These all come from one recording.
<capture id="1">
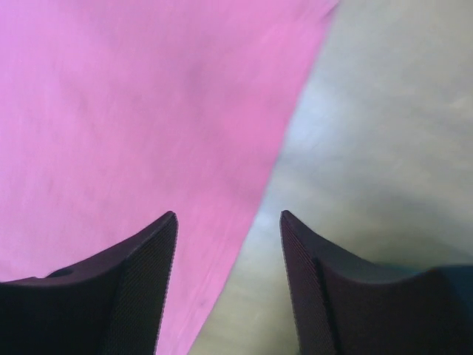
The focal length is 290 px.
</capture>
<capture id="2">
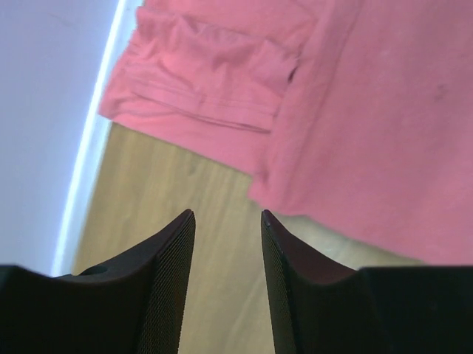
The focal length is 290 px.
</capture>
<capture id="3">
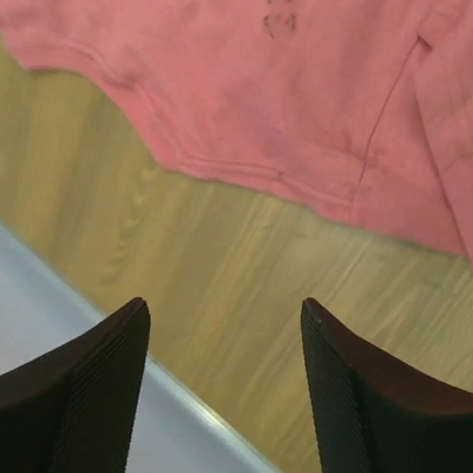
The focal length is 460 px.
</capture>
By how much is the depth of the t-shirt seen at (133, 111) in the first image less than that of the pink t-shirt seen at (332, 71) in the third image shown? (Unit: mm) 40 millimetres
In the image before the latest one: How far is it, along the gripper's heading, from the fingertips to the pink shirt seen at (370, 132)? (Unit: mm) 107 millimetres
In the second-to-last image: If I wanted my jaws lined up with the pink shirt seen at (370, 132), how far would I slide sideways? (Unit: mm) 120 millimetres right
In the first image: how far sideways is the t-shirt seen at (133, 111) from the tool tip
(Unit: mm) 80 millimetres left
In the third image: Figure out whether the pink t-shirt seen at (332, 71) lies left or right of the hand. Right
